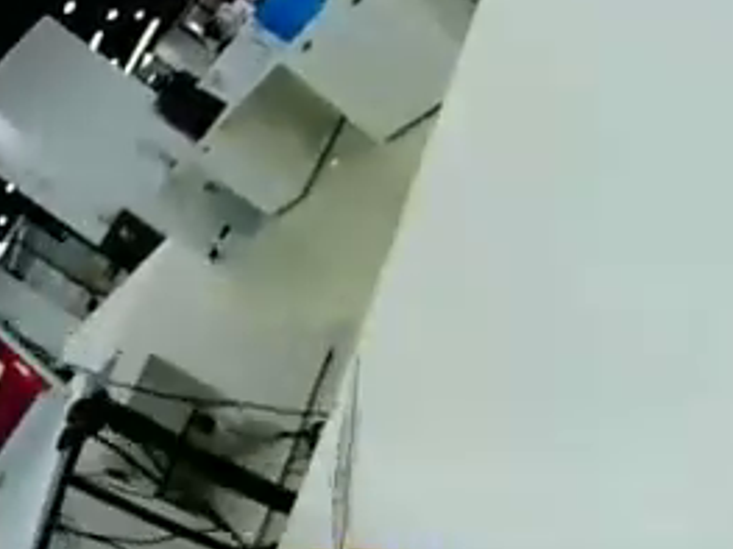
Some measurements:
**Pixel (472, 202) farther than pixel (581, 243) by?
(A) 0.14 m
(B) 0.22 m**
(A)

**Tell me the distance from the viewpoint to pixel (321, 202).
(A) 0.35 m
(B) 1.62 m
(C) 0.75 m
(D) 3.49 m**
(D)

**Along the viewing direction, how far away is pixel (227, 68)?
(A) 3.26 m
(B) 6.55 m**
(A)

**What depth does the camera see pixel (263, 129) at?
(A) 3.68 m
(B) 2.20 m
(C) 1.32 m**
(A)

